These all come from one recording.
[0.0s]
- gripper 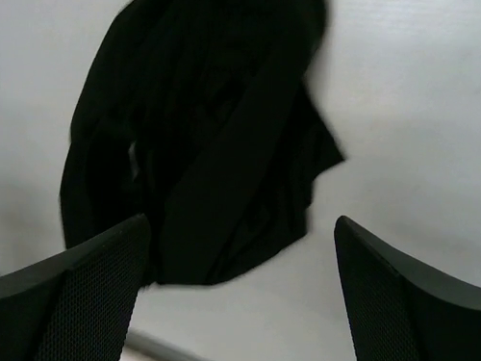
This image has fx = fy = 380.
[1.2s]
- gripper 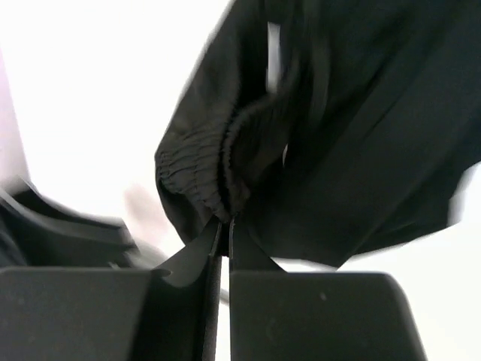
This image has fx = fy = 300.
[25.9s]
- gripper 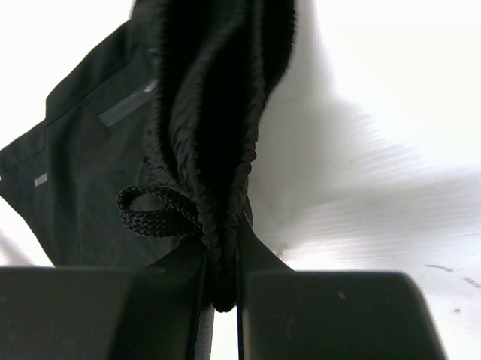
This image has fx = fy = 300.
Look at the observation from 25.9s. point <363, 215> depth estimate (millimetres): 219
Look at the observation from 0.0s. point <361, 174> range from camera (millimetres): 301
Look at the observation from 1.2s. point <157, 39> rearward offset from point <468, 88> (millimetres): 136
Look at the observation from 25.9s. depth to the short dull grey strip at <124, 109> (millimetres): 278
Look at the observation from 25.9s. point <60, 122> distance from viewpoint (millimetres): 316
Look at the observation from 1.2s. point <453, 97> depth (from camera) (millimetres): 200
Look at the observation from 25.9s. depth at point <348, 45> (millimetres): 187
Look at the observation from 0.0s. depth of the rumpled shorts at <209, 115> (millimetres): 329
